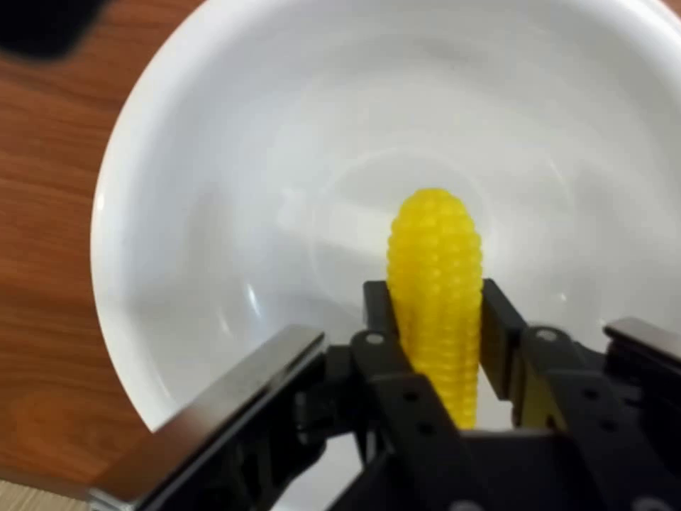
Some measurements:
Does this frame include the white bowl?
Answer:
yes
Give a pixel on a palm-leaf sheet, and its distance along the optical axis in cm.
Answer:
not in this picture
